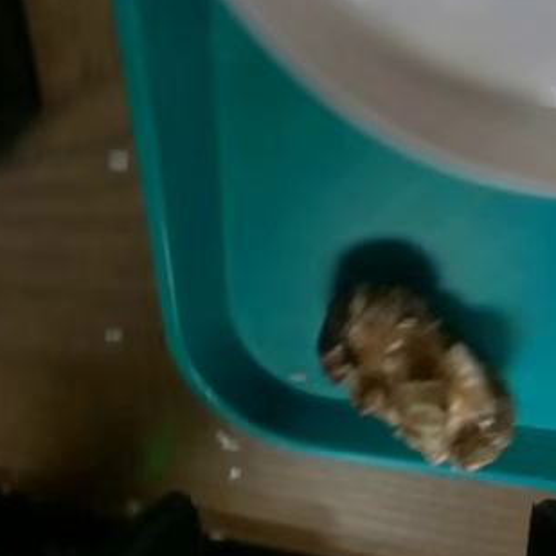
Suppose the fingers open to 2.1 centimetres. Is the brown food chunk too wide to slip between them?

Yes.

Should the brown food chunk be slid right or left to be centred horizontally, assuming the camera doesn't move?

Left.

